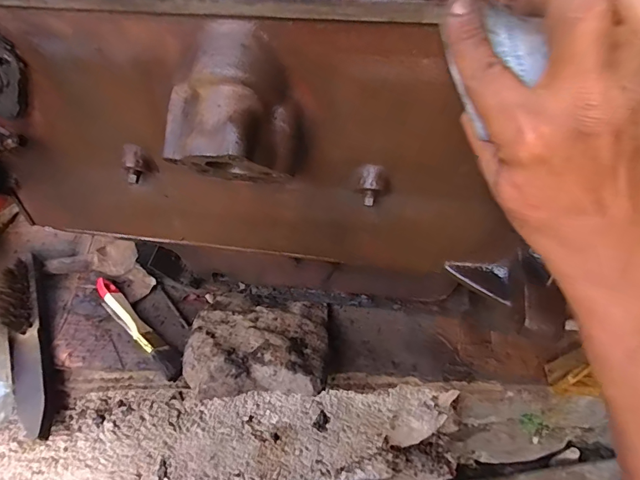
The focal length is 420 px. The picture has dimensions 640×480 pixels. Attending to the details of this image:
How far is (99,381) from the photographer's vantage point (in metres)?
0.460

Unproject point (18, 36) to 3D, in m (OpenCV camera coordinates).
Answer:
(-0.206, -0.139, 0.275)

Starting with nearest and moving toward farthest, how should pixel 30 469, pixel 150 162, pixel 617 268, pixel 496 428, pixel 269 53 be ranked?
pixel 617 268, pixel 269 53, pixel 150 162, pixel 30 469, pixel 496 428

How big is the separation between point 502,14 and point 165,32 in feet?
0.652

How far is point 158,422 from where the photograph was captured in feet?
1.504

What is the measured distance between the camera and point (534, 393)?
669 mm

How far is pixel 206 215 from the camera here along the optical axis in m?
0.379

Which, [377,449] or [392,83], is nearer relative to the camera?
[392,83]

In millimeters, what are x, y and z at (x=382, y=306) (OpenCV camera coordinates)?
(72, 79, 498)

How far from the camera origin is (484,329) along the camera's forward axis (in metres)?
0.513

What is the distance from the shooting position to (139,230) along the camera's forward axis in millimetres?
406

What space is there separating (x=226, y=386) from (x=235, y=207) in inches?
6.73

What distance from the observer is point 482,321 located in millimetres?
514

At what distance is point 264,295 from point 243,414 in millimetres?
137

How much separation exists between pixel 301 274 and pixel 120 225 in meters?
0.196

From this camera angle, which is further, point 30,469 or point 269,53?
point 30,469

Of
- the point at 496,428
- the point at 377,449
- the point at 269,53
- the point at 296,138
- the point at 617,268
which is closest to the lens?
the point at 617,268

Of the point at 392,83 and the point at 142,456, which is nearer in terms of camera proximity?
the point at 392,83

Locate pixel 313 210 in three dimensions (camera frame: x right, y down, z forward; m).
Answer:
(-0.006, -0.025, 0.356)

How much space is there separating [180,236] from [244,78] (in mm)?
193

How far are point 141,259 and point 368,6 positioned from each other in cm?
41.1

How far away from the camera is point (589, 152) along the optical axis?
0.655 ft

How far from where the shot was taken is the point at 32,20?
26.5cm
